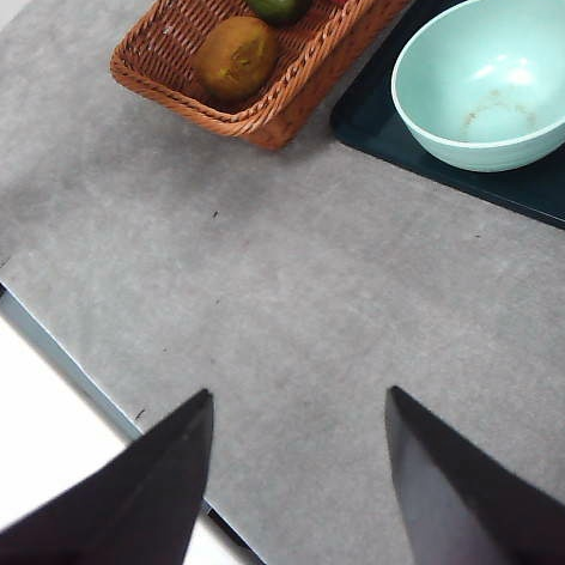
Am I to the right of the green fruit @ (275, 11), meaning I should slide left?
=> Yep
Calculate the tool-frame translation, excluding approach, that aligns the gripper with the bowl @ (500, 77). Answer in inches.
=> Right: 5.4 in, then up: 2.6 in
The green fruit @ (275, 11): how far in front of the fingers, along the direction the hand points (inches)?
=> About 15.3 in
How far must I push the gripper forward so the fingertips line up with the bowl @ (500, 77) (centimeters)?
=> About 28.5 cm
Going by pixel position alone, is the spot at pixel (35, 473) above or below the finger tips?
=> Below
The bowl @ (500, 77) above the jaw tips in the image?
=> Yep
